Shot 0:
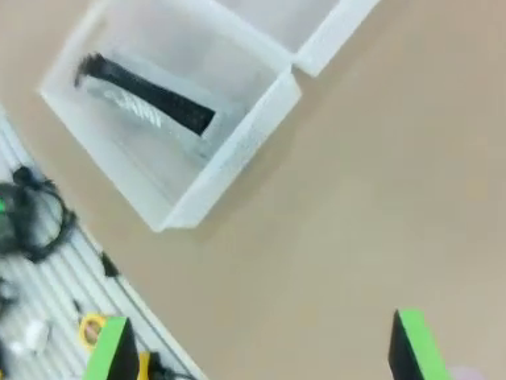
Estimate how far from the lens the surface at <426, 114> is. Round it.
From the lens, the surface at <426, 114> is about 18in away.

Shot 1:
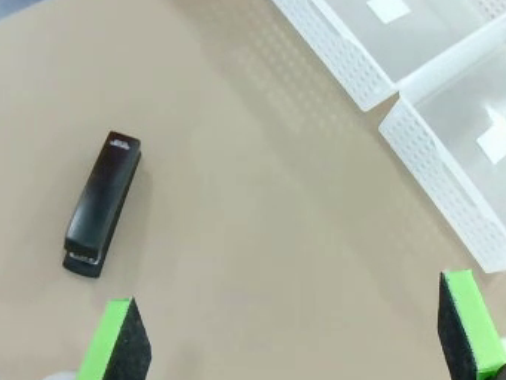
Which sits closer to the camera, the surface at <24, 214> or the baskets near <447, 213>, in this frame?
Between the surface at <24, 214> and the baskets near <447, 213>, the one closer to the camera is the surface at <24, 214>.

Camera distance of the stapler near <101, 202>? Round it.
The estimated depth of the stapler near <101, 202> from the camera is 16in.

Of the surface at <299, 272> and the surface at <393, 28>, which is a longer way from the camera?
Of the surface at <299, 272> and the surface at <393, 28>, the one sitting further away is the surface at <393, 28>.

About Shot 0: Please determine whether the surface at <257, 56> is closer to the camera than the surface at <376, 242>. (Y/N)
N.

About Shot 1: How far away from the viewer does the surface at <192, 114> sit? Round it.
The distance from the camera to the surface at <192, 114> is 20in.

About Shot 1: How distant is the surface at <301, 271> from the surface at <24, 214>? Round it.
The Euclidean distance from the surface at <24, 214> to the surface at <301, 271> measures 10in.

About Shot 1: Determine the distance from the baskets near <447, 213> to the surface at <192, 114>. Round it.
The segment joining the baskets near <447, 213> and the surface at <192, 114> has a length of 11in.

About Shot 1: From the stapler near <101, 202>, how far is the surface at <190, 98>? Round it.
From the stapler near <101, 202> to the surface at <190, 98> it is 6in.

